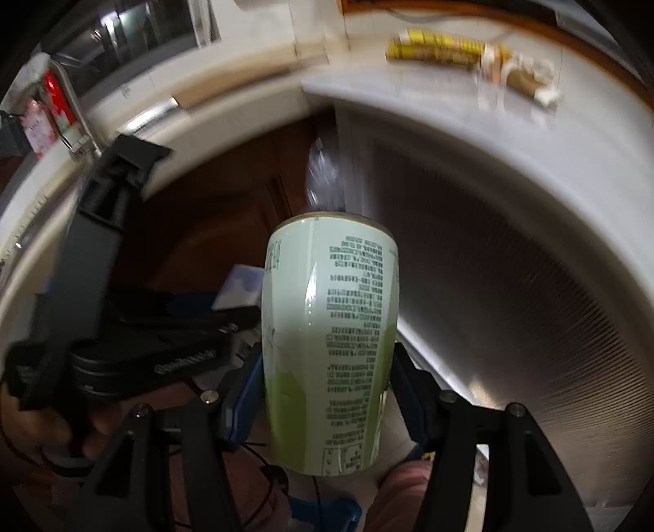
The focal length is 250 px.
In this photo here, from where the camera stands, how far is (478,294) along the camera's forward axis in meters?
0.195

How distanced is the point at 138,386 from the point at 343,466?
0.087m

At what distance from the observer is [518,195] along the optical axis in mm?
89

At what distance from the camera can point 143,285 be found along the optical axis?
0.791 feet

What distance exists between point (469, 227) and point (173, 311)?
232mm

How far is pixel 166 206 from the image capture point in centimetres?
20.1

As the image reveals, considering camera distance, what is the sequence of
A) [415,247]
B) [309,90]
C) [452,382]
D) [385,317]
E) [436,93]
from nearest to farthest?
[385,317] < [436,93] < [309,90] < [415,247] < [452,382]

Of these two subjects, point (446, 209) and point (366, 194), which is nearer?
point (446, 209)

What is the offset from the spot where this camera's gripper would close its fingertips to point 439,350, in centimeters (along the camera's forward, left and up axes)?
(18.9, -15.4, -6.0)

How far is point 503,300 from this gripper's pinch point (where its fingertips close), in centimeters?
14.8

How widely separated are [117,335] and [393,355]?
119mm

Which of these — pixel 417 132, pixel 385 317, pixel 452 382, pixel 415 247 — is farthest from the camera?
pixel 452 382

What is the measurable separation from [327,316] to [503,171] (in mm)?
102

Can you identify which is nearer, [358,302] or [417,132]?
[358,302]

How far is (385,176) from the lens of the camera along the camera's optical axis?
0.208 m

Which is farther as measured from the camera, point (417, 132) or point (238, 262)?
point (238, 262)

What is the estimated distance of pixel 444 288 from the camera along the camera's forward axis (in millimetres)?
239

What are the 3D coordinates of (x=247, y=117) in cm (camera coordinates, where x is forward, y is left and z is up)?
(18.0, 7.1, 14.4)

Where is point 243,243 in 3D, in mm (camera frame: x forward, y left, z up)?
(306, 109, 48)

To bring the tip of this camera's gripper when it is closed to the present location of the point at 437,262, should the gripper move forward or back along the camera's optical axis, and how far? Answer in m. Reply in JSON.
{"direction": "forward", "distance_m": 0.097}

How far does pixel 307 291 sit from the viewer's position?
0.086 meters

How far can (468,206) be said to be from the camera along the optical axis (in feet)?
0.484

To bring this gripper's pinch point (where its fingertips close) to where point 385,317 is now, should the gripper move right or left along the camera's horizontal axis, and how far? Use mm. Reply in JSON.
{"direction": "right", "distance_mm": 21}

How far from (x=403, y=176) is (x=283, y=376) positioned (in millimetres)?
175

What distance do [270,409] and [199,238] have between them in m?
0.231

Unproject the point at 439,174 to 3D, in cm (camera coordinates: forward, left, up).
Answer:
(14.9, -7.6, 7.3)

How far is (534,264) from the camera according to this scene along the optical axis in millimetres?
121
